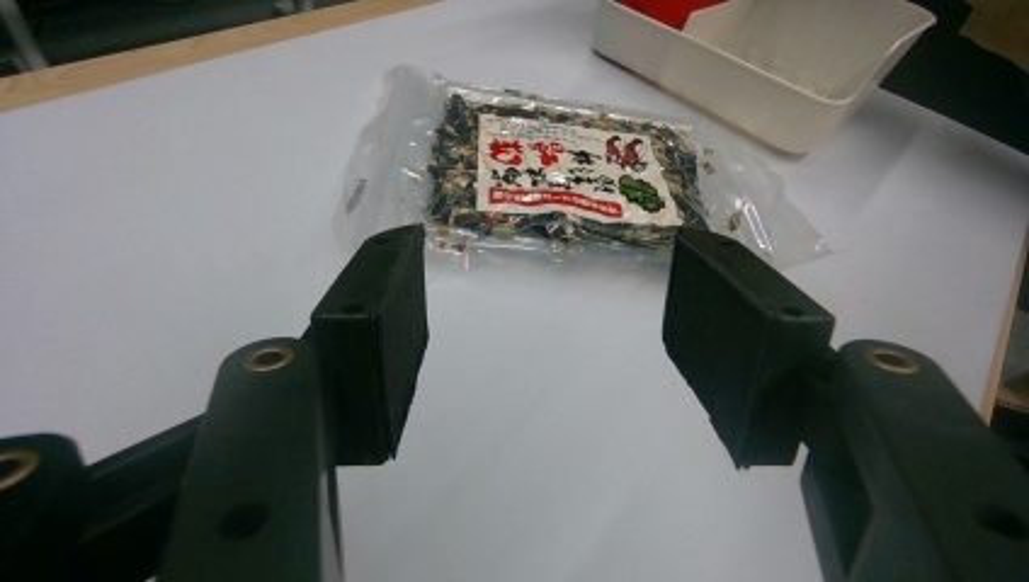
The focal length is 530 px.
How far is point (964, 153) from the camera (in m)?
0.47
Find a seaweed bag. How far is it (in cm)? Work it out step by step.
Position in the image: (527, 173)
Edge pixels: (357, 151), (790, 205)
Size in pixels = √((790 − 357)² + (205 − 151)²) = 436 px
True size ≈ 27.4 cm
Depth = focal length × true size ÷ size in pixels = 530 × 27.4 ÷ 436 = 33.3 cm
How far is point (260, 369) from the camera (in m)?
0.07
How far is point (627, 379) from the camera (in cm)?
24.9
